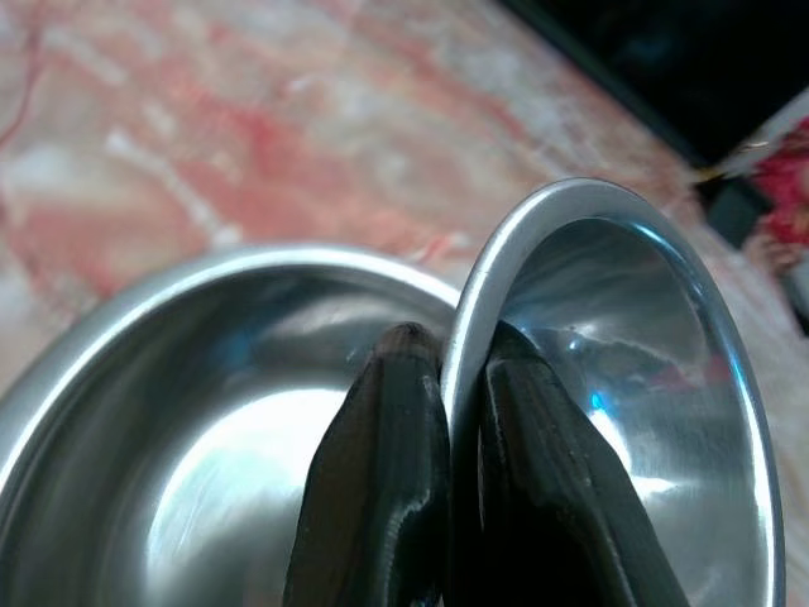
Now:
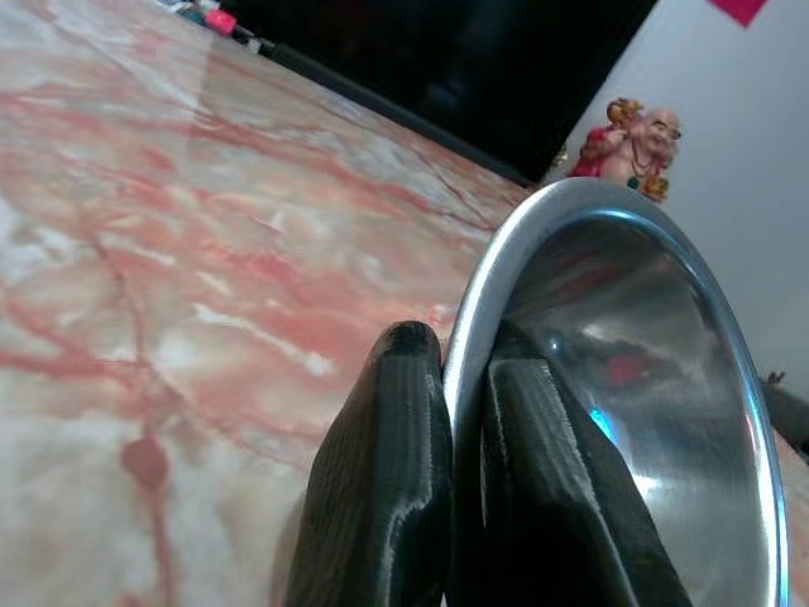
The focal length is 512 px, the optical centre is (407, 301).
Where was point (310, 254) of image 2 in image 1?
[315, 129]
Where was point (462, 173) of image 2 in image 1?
[597, 117]
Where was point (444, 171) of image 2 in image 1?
[577, 106]
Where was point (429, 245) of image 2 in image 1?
[492, 170]
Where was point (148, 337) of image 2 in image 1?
[18, 141]
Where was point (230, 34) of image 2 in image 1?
out of view
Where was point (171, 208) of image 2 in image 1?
[166, 32]
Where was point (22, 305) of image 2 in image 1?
out of view
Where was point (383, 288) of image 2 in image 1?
[389, 193]
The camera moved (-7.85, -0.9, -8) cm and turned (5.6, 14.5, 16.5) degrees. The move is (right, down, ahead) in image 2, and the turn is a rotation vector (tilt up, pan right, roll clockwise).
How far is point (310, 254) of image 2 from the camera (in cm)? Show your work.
Match in image 1: (315, 129)
Lens distortion: small
Corrected for the turn = (315, 129) rotated by (-5.6, -14.5, -16.5) degrees = (135, 224)
Parallax in x = 135 − 310 = -175 px
Pixels from centre = 135 − 407 = -272 px
Depth = (focal length × move right − pixels from centre × move ahead) / parallax = (512 × (-7.85) − (-272) × (-8)) / (-175) = (-4019.2 − 2176) / (-175) = -6195.2 / (-175) = 35.4 cm
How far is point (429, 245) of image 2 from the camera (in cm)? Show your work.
Match in image 1: (492, 170)
Lens distortion: small
Corrected for the turn = (492, 170) rotated by (-5.6, -14.5, -16.5) degrees = (330, 222)
Parallax in x = 330 − 429 = -99 px
Pixels from centre = 330 − 407 = -77 px
Depth = (focal length × move right − pixels from centre × move ahead) / parallax = (512 × (-7.85) − (-77) × (-8)) / (-99) = (-4019.2 − 616) / (-99) = -4635.2 / (-99) = 46.8 cm
